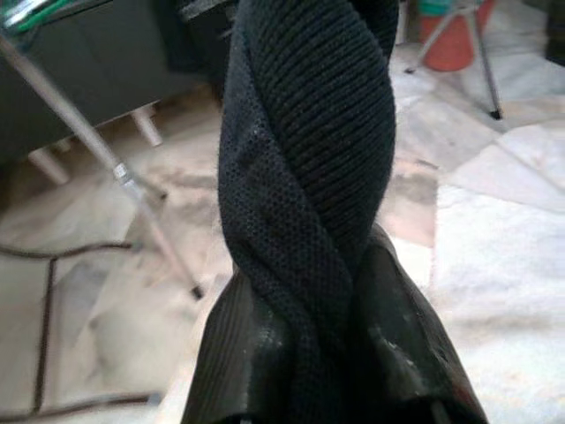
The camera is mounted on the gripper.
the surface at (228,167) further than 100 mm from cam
No.
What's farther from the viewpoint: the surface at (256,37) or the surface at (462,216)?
The surface at (462,216).
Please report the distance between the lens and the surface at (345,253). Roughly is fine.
Approximately 60 mm.
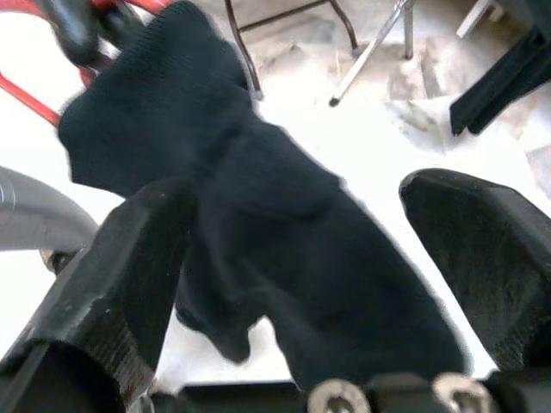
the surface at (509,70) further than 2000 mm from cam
No.
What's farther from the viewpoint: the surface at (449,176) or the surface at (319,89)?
The surface at (319,89).
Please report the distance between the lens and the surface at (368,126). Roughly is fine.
Approximately 1076 mm.
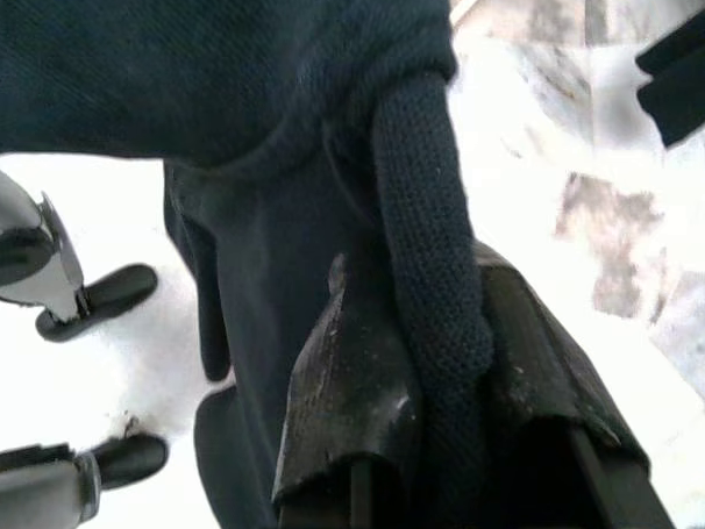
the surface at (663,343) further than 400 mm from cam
Yes.
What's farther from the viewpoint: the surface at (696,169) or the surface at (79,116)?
The surface at (696,169).
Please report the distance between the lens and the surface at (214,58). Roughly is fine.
Approximately 82 mm.
